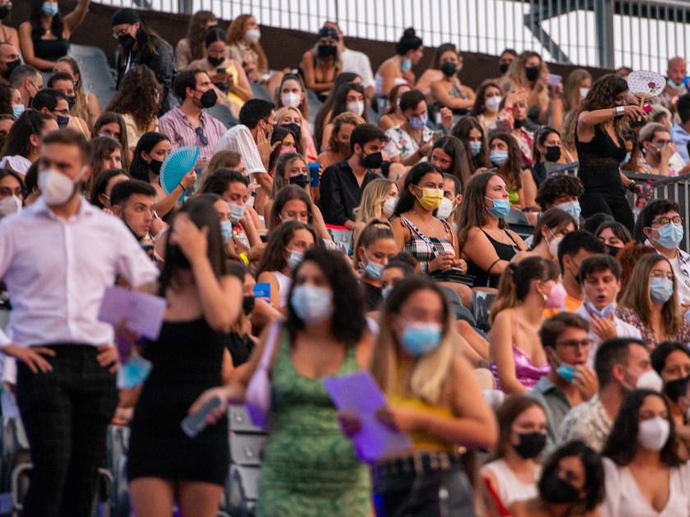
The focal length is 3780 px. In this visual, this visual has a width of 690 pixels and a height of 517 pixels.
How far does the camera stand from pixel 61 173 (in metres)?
13.7

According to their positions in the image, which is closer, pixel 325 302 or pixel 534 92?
pixel 325 302

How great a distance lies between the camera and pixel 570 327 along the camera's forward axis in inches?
666

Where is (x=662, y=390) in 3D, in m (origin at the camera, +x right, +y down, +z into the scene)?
(1.44, 0.60, 17.14)

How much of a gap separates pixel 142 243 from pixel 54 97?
5.12 metres

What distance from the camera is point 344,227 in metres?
24.4

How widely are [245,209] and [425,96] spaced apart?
11.2 m

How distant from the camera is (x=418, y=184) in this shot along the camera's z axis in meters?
22.4

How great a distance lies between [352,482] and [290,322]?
0.64 m

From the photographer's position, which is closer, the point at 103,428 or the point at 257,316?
the point at 103,428

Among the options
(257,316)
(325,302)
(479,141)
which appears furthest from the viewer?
(479,141)

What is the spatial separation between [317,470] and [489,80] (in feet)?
72.9

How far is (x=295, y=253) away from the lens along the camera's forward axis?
1921cm

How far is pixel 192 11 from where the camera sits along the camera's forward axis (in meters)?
39.5

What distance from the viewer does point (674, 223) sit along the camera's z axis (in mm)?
22627

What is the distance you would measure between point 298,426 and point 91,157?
948 cm

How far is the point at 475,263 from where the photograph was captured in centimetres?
2237

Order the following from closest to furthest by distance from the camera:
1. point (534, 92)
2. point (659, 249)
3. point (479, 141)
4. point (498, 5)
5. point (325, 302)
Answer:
point (325, 302) < point (659, 249) < point (479, 141) < point (534, 92) < point (498, 5)

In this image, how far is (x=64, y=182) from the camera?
13642mm

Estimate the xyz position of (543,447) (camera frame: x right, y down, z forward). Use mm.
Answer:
(795, 757, 15181)

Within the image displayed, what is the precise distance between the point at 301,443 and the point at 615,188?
13.4 meters

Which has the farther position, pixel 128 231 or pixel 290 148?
pixel 290 148

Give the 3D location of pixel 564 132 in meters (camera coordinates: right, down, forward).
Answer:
(1.71, -0.98, 29.44)
